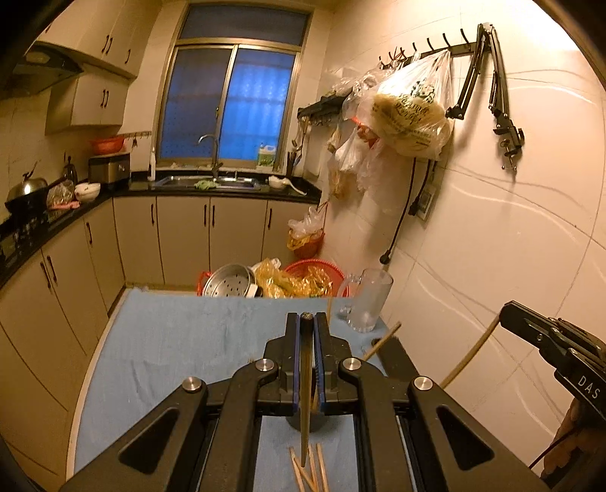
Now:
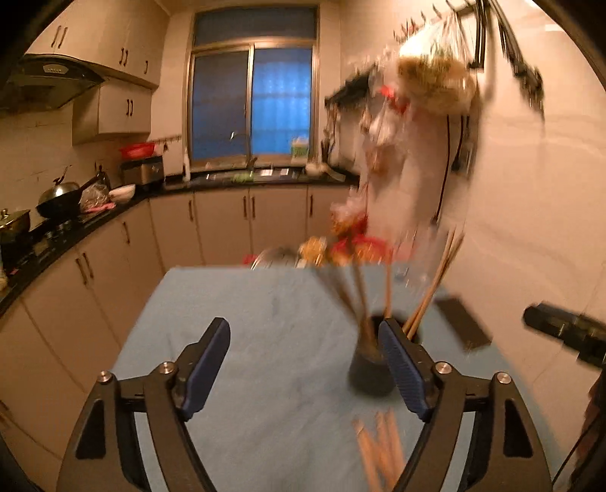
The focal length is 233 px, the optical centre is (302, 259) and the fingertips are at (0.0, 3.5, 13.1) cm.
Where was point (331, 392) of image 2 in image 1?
[272, 425]
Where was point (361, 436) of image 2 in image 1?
[294, 461]
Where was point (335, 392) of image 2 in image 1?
[274, 425]
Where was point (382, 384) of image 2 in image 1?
[314, 423]
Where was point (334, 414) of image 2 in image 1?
[272, 442]
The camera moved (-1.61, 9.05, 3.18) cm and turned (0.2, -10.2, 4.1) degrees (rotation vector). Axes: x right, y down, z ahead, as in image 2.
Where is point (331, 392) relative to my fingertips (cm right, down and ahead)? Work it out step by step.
Same point in image 1: (272, 425)
Lens distortion: too large to triangulate
Depth: about 28.4 cm
Right of the camera: about 4.0 cm
Down from the camera: about 18.5 cm
From the fingertips = (right, down, depth) - fingertips = (4.0, 18.5, 28.4) - (0.0, 3.5, 13.1) = (4.0, 15.0, 15.3) cm
Is that point where the fingertips would close? no
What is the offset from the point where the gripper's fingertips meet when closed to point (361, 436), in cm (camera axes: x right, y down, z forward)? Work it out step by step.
Same point in image 1: (294, 461)
Lens distortion: too large to triangulate
Depth: about 21.8 cm
Right of the camera: about 7.3 cm
Down from the camera: about 21.8 cm
From the fingertips = (right, down, depth) - fingertips = (7.3, 21.8, 21.8) - (0.0, 3.5, 13.1) = (7.3, 18.3, 8.7) cm
Is that point where the fingertips would close? no
